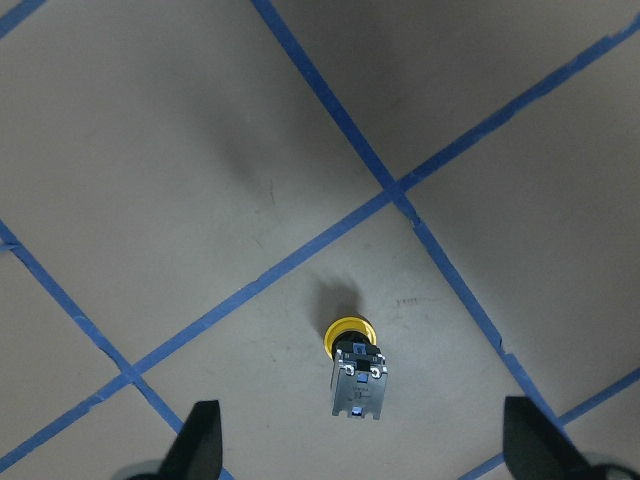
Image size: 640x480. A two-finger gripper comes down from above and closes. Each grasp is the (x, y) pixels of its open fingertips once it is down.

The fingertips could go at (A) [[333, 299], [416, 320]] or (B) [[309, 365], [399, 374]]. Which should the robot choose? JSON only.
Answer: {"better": "B", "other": "misses"}

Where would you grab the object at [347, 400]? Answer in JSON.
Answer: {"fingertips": [[314, 364], [393, 374]]}

